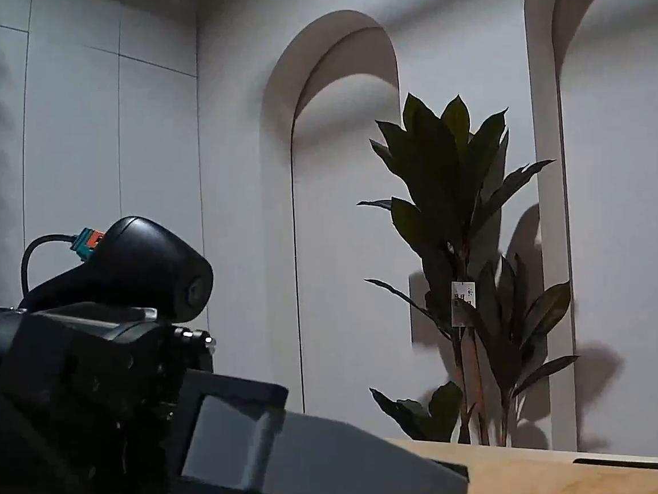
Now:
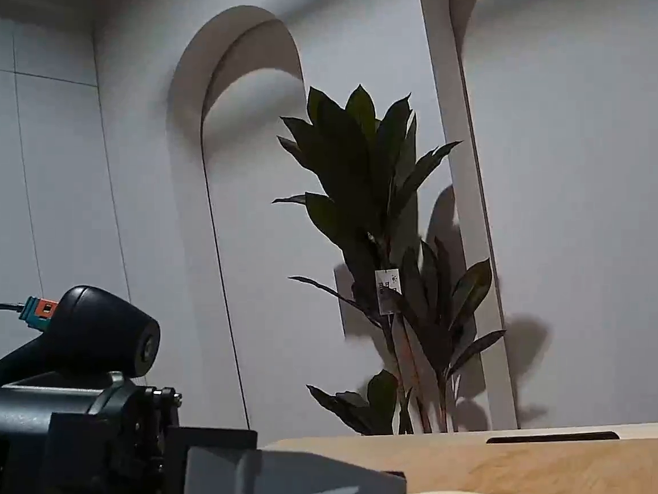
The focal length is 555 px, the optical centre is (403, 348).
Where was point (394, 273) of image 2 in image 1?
[470, 286]
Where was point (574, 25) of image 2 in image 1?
out of view
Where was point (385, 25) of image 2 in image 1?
[486, 40]
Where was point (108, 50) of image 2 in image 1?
[210, 42]
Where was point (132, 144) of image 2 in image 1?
[225, 136]
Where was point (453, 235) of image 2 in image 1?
[534, 254]
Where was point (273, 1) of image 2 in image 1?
[377, 8]
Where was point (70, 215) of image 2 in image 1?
[158, 198]
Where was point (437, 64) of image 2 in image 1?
[535, 83]
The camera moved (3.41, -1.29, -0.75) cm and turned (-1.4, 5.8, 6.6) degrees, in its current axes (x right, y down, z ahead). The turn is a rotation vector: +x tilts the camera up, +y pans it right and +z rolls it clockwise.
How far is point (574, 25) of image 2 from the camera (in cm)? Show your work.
In image 1: out of view, so can't triangulate
Depth ≈ 154.1 cm
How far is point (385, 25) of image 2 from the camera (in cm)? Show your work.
In image 1: (486, 40)
Lens distortion: too large to triangulate
Depth ≈ 165.3 cm
